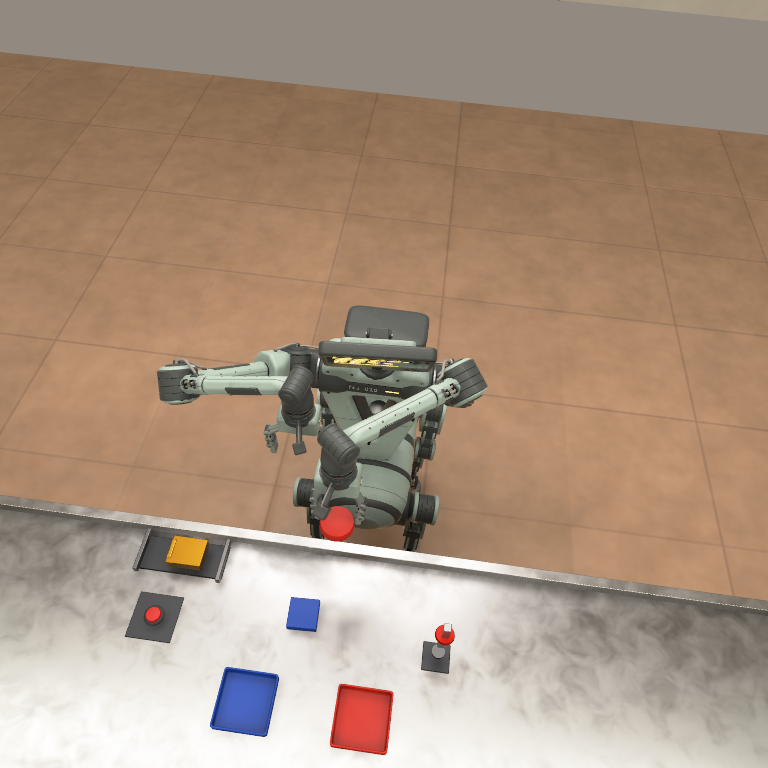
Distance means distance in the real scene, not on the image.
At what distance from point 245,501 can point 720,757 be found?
1.787 meters

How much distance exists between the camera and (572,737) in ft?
4.236

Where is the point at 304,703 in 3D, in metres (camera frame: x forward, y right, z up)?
(1.307, -0.163, -0.656)

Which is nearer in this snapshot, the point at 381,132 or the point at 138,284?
the point at 138,284

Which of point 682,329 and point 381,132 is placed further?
point 381,132

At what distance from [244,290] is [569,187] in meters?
2.123

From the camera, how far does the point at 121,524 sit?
1.516 metres

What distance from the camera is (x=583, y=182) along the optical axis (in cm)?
399.5

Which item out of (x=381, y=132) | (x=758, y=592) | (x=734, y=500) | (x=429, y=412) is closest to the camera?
(x=429, y=412)

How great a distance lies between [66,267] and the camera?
130.67 inches

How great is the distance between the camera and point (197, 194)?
12.286ft

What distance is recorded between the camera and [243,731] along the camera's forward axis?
49.35 inches

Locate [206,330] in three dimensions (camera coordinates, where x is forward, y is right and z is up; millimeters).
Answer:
(3094, -863, 260)

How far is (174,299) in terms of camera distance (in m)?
3.213

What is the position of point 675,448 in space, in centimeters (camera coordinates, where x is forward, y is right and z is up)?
(279.5, 128.0, -28.3)

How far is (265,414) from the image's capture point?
280.7 cm

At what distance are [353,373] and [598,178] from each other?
3.087m

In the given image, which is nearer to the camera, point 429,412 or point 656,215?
point 429,412

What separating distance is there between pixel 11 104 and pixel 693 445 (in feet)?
15.203

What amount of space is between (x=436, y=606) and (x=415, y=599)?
5.0cm

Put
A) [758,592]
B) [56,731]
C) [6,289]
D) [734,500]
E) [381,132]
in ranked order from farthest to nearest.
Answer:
[381,132], [6,289], [734,500], [758,592], [56,731]

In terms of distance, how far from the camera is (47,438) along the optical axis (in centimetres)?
268.2

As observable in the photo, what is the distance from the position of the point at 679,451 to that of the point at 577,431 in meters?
0.444
